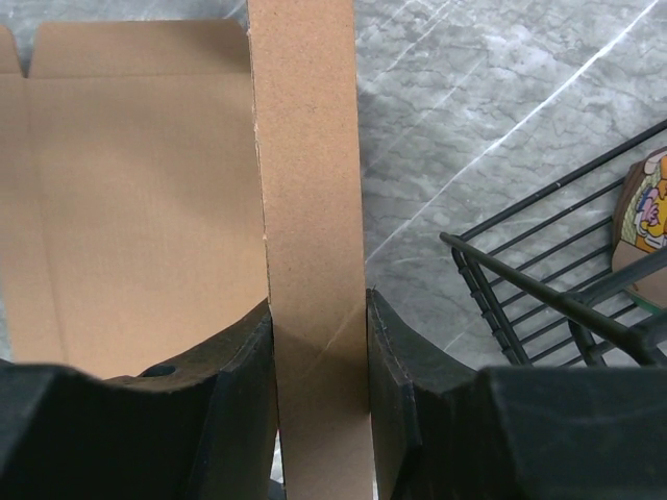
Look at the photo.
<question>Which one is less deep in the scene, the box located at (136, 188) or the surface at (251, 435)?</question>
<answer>the surface at (251, 435)</answer>
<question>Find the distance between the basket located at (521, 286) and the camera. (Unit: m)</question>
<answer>0.136 m</answer>
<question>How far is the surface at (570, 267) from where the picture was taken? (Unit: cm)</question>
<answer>24.8 cm</answer>
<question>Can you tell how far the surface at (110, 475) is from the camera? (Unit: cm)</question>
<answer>4.3 cm</answer>
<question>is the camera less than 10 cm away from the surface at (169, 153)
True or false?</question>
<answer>false</answer>
